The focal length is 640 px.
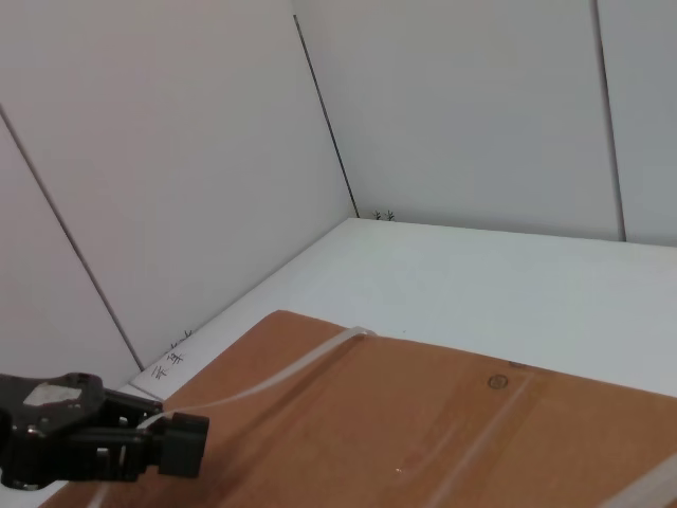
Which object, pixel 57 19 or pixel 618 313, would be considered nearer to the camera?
pixel 618 313

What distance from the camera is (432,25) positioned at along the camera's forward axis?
76.5 cm

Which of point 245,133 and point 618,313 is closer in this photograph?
point 618,313

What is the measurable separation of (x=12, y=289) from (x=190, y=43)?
0.377m

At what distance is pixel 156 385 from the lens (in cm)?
81.6

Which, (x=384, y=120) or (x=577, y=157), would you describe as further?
(x=384, y=120)

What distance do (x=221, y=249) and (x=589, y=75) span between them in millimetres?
535

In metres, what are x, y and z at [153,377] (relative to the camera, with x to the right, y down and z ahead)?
(-0.250, 0.159, 0.838)

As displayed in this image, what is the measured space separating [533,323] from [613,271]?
11.3cm

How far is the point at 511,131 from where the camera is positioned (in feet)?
2.501

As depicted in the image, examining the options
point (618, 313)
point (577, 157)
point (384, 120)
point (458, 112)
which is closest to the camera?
point (618, 313)

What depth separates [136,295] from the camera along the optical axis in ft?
2.779

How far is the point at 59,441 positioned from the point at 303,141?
0.666m

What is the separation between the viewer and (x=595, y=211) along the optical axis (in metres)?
0.738

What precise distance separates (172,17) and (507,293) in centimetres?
53.7

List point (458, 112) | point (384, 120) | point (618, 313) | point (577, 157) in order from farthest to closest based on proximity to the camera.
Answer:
point (384, 120) → point (458, 112) → point (577, 157) → point (618, 313)

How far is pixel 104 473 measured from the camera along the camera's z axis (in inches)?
16.82

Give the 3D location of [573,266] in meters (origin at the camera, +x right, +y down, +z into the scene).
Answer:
(0.256, 0.012, 0.724)

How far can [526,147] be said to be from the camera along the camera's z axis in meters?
0.759

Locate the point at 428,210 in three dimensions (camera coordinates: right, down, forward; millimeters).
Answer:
(124, -68, 953)

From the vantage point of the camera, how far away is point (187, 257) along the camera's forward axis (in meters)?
0.890

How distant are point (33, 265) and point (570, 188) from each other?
2.066ft

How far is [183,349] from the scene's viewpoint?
2.882ft
